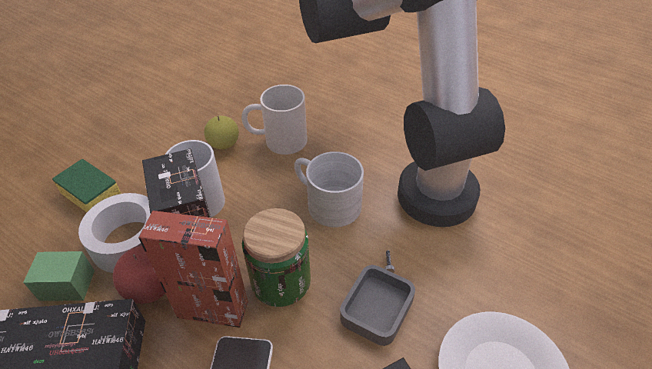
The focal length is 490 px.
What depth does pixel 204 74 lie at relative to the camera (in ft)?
3.382

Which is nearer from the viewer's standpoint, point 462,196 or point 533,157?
point 462,196

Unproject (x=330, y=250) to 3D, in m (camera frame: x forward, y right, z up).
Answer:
(0.722, 0.007, -0.097)

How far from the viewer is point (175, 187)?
1.900ft

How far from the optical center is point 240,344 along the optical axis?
61.6 centimetres

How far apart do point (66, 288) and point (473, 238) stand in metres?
0.571

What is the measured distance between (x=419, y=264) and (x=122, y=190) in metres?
0.492

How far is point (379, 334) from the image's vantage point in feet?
1.986

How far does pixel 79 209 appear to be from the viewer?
782mm

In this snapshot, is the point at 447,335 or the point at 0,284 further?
the point at 0,284

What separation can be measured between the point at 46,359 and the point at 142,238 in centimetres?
18.7

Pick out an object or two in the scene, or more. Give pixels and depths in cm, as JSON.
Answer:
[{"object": "sponge", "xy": [85, 184], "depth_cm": 76.9}, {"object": "block", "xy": [59, 276], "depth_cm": 64.1}, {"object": "tray", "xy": [377, 304], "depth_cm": 65.7}, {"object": "box", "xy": [196, 267], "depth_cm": 54.5}]

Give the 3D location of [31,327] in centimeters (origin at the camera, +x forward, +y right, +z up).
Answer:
(58.0, -34.8, -16.9)

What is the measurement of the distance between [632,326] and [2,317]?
785 millimetres

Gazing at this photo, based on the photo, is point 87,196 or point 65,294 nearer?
point 65,294

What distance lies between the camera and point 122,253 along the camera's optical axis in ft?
2.193

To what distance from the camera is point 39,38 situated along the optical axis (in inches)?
44.84

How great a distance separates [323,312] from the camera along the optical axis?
2.143ft
